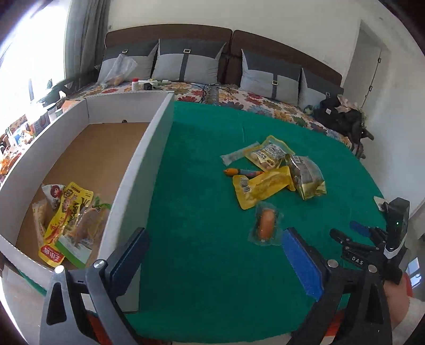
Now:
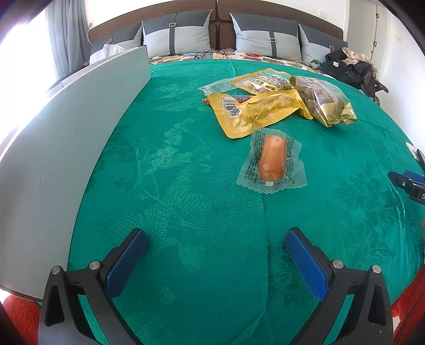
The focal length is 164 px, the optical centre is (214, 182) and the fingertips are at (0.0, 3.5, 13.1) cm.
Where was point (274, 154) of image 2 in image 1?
[267, 224]
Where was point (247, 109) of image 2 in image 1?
[255, 189]
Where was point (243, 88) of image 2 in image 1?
[250, 159]
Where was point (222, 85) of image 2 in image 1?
[236, 155]
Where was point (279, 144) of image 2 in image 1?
[271, 218]
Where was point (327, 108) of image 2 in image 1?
[306, 187]
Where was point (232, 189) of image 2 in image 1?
[243, 242]
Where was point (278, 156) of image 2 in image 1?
[269, 226]
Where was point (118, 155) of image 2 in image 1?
[164, 212]
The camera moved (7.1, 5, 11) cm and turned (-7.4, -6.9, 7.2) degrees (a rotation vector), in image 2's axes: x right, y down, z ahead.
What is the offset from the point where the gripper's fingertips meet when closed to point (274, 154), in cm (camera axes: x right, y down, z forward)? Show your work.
In image 1: (267, 224)
Lens distortion: too large to triangulate
Depth: about 13.7 cm
Right of the camera: about 5.3 cm
Down from the camera: about -2.5 cm
Offset = (right, down, depth) - fingertips = (5.3, -2.5, 13.7) - (0.0, 3.5, 13.1) = (5.3, -6.0, 0.6) cm
Would the fingertips close on that exact spot? no
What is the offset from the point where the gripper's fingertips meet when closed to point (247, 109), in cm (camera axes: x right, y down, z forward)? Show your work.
In image 1: (255, 189)
Lens distortion: too large to triangulate
Depth: about 17.9 cm
Right of the camera: about 3.9 cm
Down from the camera: about -8.7 cm
Offset = (right, down, depth) - fingertips = (3.9, -8.7, 17.9) - (0.0, 3.5, 13.1) = (3.9, -12.2, 4.8) cm
Would the fingertips close on that exact spot? no
